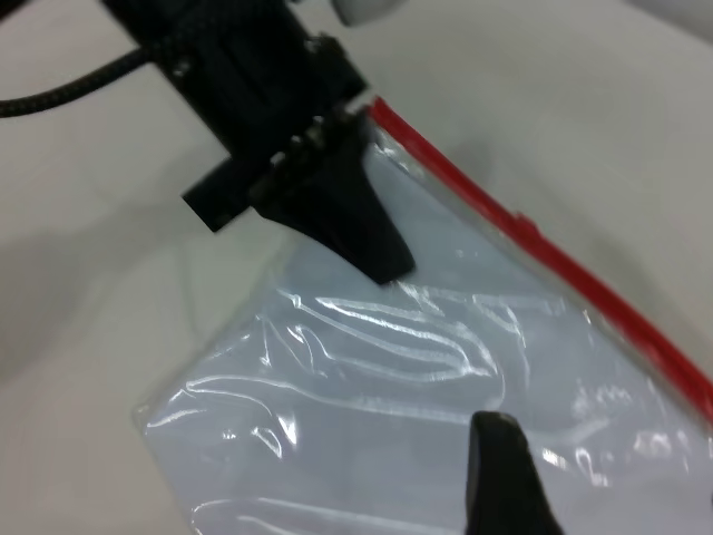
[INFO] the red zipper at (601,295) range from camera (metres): 0.35
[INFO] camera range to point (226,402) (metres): 0.38
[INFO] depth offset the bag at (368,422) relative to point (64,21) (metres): -0.25
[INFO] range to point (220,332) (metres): 0.41
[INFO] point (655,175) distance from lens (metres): 0.38
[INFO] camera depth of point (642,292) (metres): 0.34
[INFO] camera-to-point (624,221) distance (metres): 0.37
